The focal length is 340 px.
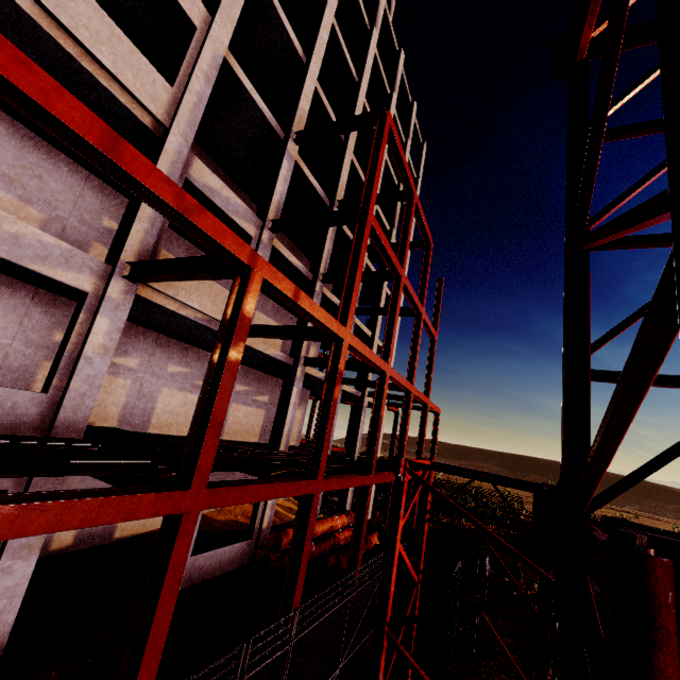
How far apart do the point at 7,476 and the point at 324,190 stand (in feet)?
69.1

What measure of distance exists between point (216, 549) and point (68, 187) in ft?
40.0

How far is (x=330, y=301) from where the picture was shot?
692 inches

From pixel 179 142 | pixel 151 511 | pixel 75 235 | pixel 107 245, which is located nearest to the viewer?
pixel 151 511

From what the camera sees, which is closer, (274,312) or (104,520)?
(104,520)

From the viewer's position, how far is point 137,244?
8070mm

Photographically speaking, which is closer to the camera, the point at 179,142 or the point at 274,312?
the point at 179,142

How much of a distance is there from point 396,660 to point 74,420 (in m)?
8.95

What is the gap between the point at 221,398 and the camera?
5520 millimetres

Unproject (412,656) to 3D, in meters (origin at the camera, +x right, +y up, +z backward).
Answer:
(1.46, -6.33, -6.81)

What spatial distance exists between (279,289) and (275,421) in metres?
8.64

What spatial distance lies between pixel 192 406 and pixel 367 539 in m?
9.99

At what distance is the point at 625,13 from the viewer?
2152 mm

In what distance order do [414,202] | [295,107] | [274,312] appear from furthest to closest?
[274,312], [414,202], [295,107]

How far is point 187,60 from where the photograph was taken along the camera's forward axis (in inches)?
361

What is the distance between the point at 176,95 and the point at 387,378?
10726 millimetres

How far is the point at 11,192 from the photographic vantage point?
360 inches

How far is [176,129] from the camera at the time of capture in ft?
29.0

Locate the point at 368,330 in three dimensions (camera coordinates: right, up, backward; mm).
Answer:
(1819, 584, -21969)

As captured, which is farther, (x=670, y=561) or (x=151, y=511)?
(x=151, y=511)

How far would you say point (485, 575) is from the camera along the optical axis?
1350cm

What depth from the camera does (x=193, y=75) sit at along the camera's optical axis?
920 centimetres

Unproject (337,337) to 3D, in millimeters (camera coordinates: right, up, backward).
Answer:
(-76, 76, -9703)
